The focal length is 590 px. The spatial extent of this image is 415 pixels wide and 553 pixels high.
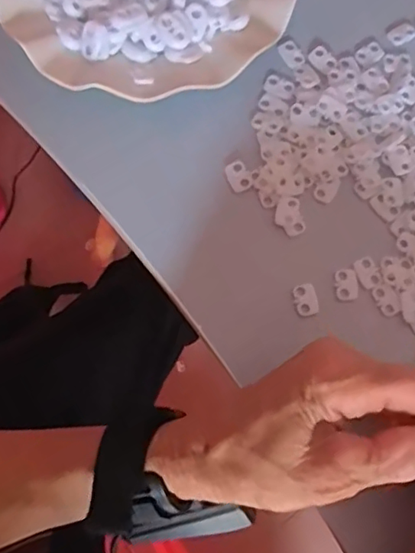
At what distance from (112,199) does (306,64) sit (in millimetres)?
149

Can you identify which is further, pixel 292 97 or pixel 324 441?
pixel 292 97

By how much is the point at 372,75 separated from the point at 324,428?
0.23 metres

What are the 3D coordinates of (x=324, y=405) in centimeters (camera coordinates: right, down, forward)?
(4.9, 5.4, 24.5)

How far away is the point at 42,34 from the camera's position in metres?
0.35

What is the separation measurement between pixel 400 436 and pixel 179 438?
3.96 inches

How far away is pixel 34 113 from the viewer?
0.37 meters

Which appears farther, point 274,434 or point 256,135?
point 256,135

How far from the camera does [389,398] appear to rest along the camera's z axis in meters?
0.24

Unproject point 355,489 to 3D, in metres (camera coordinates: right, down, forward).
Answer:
(0.062, 0.089, 0.242)

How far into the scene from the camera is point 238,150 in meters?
0.35

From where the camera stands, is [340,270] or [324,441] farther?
[340,270]

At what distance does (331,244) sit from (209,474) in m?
0.15

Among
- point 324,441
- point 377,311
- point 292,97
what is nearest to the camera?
point 324,441

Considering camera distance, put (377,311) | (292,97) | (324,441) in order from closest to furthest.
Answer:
1. (324,441)
2. (377,311)
3. (292,97)

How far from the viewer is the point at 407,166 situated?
0.34 meters

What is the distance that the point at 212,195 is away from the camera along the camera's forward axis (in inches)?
13.58

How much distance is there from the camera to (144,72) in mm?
345

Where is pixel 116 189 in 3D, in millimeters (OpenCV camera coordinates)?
(-54, -52, 354)

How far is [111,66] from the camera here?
34.5 cm

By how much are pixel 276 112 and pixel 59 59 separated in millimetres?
130

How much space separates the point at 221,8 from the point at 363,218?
0.15 m

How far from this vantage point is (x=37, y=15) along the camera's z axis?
351 millimetres
